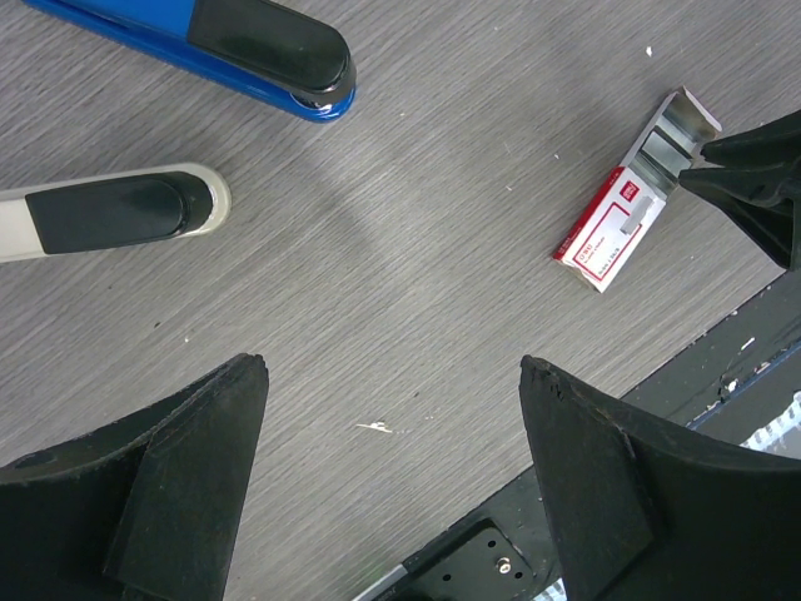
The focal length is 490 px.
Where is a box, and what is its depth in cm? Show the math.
Position in the image: (627, 205)
Edges: (577, 274), (700, 105)
Size in pixels = sqrt((700 - 577)**2 + (274 - 105)**2) = 209 px
Real size ~ 12.9 cm
Distance from the camera = focal length * real size / size in pixels = 490 * 12.9 / 209 = 30.2 cm
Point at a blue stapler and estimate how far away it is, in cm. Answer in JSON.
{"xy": [254, 46], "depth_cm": 19.1}
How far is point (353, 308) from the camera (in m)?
0.289
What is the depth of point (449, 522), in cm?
34.7
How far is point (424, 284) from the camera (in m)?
0.294
